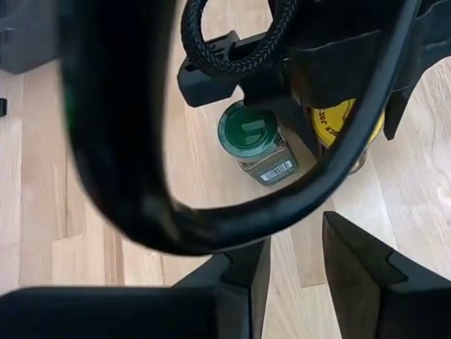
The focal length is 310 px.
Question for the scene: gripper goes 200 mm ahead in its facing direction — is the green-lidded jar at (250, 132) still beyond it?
No.
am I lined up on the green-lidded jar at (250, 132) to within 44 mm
Yes.
